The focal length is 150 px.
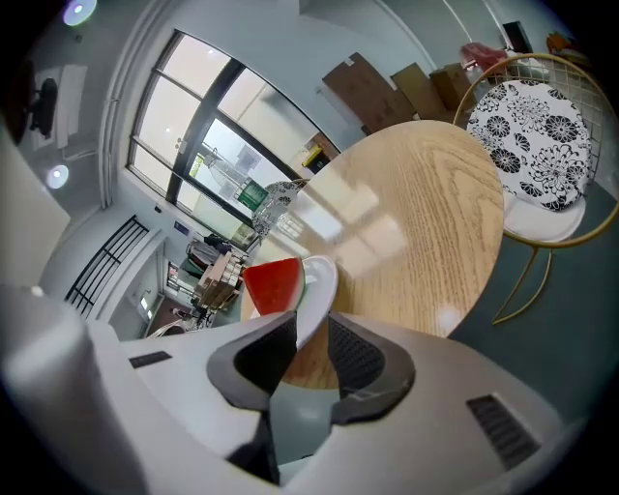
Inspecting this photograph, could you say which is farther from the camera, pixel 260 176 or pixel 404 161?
pixel 260 176

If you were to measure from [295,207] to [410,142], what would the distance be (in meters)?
0.356

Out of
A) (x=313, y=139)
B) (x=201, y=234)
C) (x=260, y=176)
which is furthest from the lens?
(x=201, y=234)

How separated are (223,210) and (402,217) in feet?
12.473

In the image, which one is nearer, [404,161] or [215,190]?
[404,161]

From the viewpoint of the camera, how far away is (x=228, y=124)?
200.6 centimetres

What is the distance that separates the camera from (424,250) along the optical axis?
98 millimetres

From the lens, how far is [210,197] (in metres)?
2.847

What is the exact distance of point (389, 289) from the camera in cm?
10.4

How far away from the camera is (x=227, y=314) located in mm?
2601

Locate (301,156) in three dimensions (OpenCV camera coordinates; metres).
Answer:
(-0.150, -1.617, 2.510)

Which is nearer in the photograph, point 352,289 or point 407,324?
point 407,324

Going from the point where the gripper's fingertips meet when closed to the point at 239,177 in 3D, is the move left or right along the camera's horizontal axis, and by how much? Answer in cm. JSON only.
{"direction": "left", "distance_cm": 19.9}

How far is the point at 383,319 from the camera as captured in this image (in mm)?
94

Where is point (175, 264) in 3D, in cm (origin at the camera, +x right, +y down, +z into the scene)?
(-455.4, 76.0, 392.2)

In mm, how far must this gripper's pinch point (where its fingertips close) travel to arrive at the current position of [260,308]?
69

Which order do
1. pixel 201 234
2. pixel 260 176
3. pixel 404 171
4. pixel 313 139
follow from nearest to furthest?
pixel 404 171, pixel 313 139, pixel 260 176, pixel 201 234

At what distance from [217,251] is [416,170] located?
12.767 ft

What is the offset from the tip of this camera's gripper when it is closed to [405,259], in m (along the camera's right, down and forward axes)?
(0.086, -0.039, 0.001)

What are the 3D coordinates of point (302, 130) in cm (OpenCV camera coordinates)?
(-12.4, -197.2, 219.7)

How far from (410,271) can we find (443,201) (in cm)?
7.3

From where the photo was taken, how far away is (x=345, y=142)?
2.031 metres

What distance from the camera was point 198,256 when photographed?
3081 millimetres

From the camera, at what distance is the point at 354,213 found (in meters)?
0.200

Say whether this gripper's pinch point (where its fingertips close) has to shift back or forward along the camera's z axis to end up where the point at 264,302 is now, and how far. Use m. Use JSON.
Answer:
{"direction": "forward", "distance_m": 0.047}

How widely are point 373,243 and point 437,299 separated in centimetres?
8.1

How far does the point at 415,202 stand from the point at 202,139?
347.9cm
